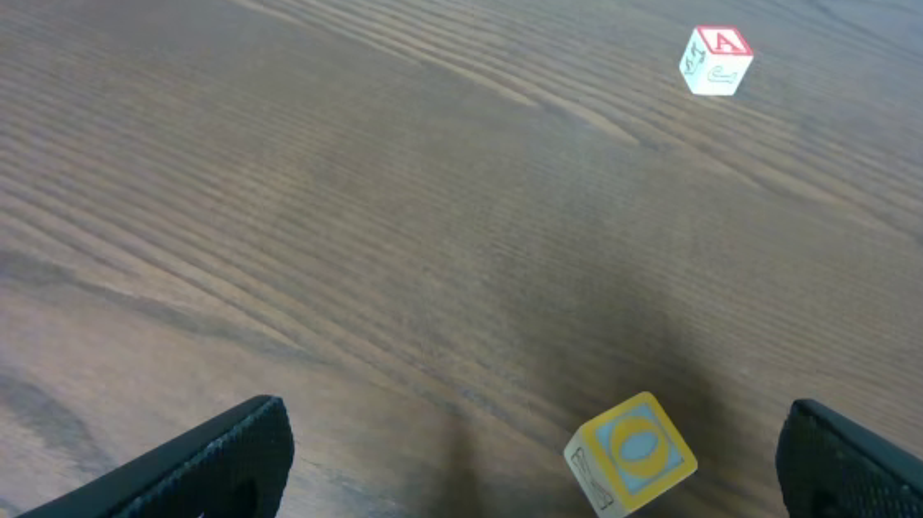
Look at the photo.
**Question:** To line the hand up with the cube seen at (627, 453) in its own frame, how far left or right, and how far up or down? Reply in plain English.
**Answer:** Shift 3.2 centimetres right and 6.4 centimetres down.

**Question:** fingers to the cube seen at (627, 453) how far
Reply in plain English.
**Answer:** About 8.9 centimetres from the cube seen at (627, 453).

